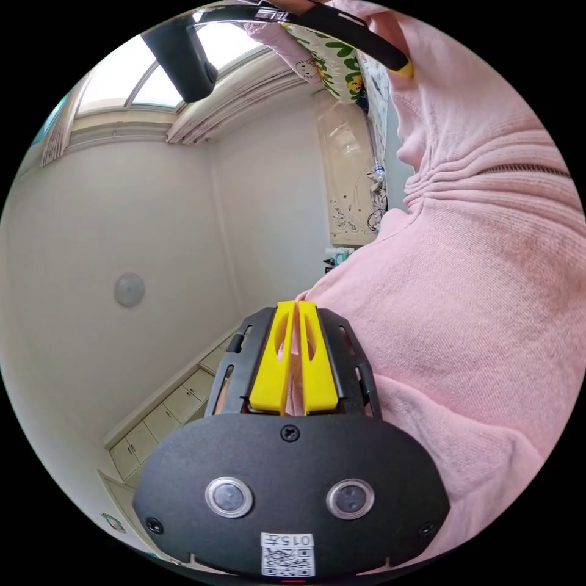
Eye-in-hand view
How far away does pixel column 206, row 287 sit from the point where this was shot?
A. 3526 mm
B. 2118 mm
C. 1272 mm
A. 3526 mm
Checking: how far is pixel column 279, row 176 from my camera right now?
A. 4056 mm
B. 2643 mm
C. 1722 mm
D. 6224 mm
B. 2643 mm
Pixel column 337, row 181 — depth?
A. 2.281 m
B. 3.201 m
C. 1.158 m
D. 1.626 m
A. 2.281 m
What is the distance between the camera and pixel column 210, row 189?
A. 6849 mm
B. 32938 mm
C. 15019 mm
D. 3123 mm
D. 3123 mm
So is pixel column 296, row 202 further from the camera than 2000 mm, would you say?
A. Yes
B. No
A. Yes
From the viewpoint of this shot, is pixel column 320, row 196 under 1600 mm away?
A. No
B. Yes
A. No
